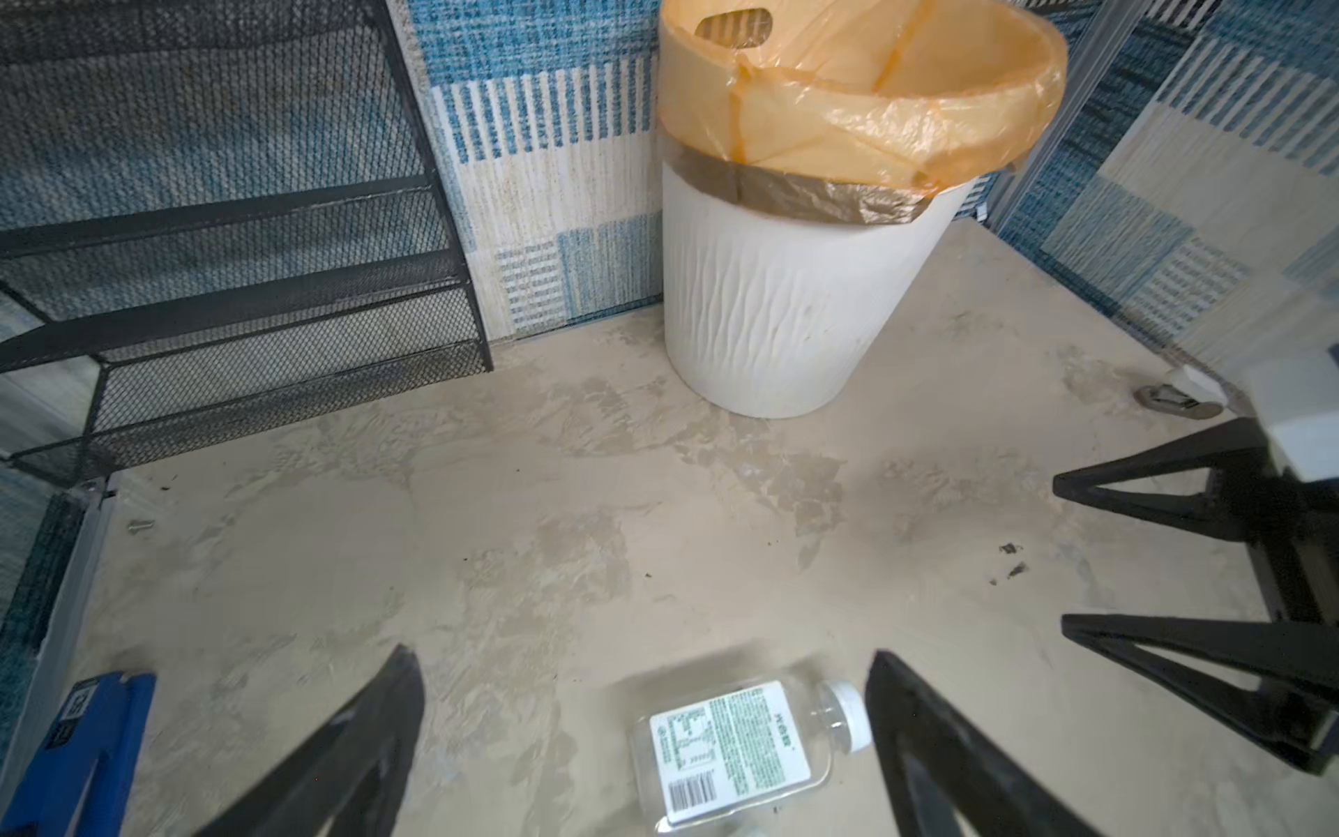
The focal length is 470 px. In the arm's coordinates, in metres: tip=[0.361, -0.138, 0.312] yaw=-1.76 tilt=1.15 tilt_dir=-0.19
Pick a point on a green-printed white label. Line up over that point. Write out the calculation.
Green-printed white label: at (727, 742)
Where the gripper would land: (632, 775)
Offset right in the image: about 0.061 m
Offset up in the image: about 0.014 m
Image right, in the arm's axes = (cos(yaw), sin(yaw)) = (cos(-1.76), sin(-1.76)) = (-0.188, -0.982)
Image up, in the arm's axes = (-sin(yaw), cos(yaw)) = (0.982, -0.188)
Move = offset right * image right + offset up * image up = 0.061 * (-0.188, -0.982) + 0.014 * (0.982, -0.188) = (0.002, -0.063) m
Target = tip + move = (0.361, -0.138) + (0.002, -0.063) = (0.363, -0.201) m
Length of the move = sqrt(0.002^2 + (-0.063)^2) = 0.063 m
Already lined up (within 0.02 m)? 0.063 >= 0.02, so no
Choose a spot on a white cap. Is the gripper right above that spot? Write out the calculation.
White cap: at (844, 690)
Where the gripper would land: (632, 775)
Offset right in the image: about 0.143 m
Offset up in the image: about 0.041 m
Image right, in the arm's axes = (cos(yaw), sin(yaw)) = (cos(-1.76), sin(-1.76)) = (-0.188, -0.982)
Image up, in the arm's axes = (-sin(yaw), cos(yaw)) = (0.982, -0.188)
Move = offset right * image right + offset up * image up = 0.143 * (-0.188, -0.982) + 0.041 * (0.982, -0.188) = (0.013, -0.148) m
Target = tip + move = (0.361, -0.138) + (0.013, -0.148) = (0.374, -0.286) m
Length of the move = sqrt(0.013^2 + (-0.148)^2) = 0.149 m
Lined up (within 0.02 m)? 0.149 >= 0.02, so no
